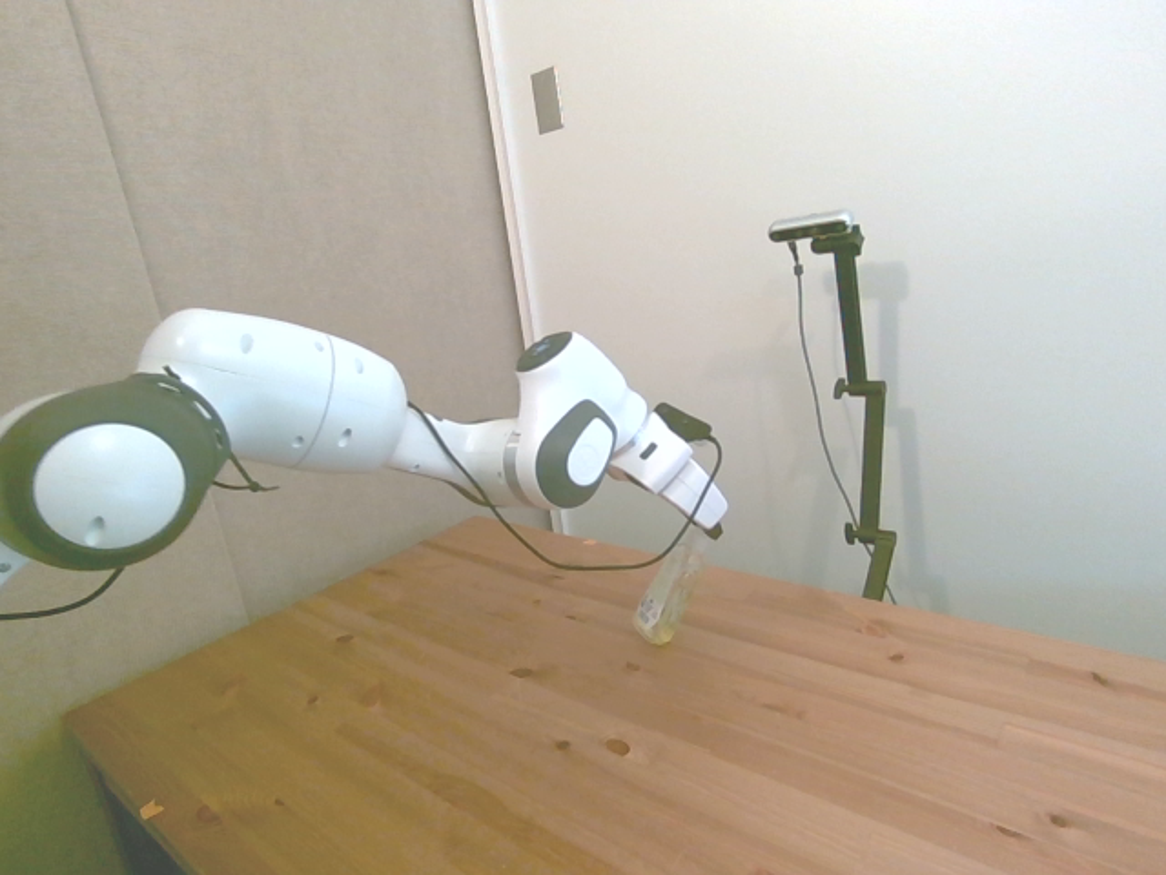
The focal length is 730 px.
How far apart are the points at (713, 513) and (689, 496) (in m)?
0.04
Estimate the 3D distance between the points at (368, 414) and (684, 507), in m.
0.35
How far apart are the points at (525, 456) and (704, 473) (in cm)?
19.3
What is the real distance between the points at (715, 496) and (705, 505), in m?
0.01
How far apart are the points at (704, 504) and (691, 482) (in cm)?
2.9
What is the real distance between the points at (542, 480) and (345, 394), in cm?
21.8
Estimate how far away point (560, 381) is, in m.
0.71
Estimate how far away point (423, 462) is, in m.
0.71
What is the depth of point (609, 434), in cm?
71.9
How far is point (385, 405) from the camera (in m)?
0.56
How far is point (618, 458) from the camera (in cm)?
78.0
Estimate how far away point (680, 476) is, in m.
0.76
